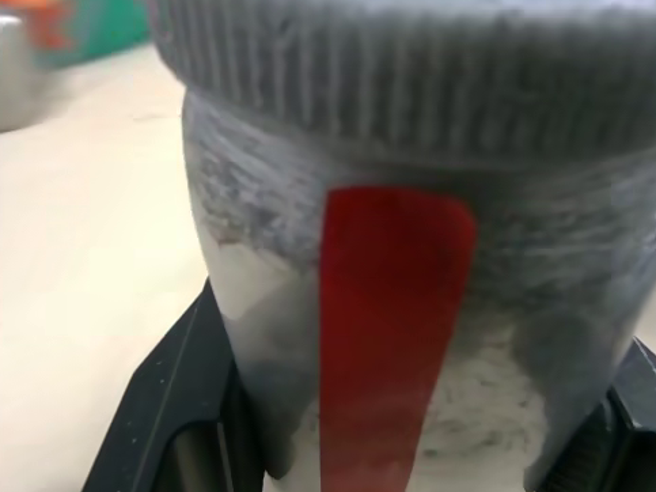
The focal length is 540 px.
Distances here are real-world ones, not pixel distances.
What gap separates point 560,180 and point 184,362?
0.05m

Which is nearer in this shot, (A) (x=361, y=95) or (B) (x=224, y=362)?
(A) (x=361, y=95)

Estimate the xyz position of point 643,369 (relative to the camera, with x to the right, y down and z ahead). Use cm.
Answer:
(3.8, 1.5, 6.4)

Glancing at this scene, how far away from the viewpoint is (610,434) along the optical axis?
0.06 meters

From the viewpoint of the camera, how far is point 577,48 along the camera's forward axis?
0.133 ft

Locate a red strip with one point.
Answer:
(385, 351)

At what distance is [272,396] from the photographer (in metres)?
0.06

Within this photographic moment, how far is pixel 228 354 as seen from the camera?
67 millimetres

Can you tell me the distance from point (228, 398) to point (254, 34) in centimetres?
4.0

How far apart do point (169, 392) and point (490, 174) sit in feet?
0.14

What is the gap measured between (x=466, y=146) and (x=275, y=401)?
36 mm

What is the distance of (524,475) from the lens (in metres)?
0.07

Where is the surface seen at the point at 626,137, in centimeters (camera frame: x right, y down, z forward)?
(2.7, -1.0, 4.6)

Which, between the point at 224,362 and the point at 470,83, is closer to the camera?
the point at 470,83

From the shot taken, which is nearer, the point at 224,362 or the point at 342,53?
the point at 342,53

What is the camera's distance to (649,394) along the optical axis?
0.200ft

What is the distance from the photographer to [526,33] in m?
0.04

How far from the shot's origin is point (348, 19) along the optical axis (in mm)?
42
